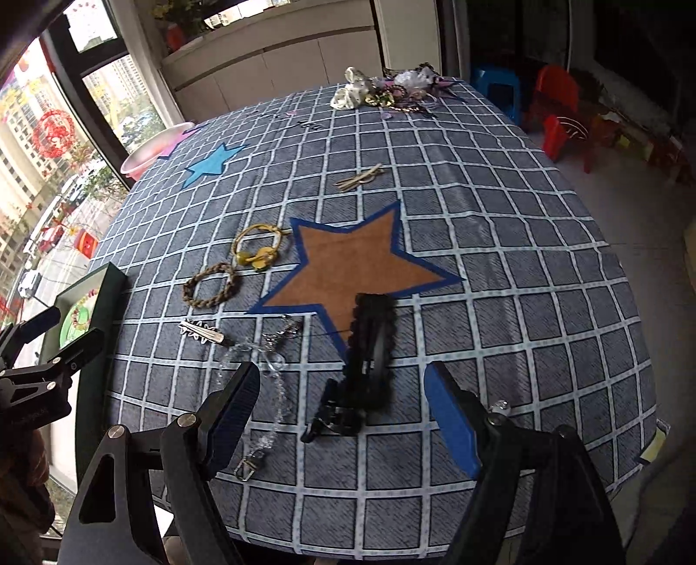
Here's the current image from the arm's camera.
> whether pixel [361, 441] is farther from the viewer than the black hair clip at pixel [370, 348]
no
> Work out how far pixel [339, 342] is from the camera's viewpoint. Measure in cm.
18.0 cm
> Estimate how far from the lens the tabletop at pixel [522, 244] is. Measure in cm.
18.9 cm
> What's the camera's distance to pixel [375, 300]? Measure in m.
0.186 m
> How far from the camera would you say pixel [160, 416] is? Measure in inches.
6.8 in
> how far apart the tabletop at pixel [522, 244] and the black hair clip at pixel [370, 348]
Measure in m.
0.160 m
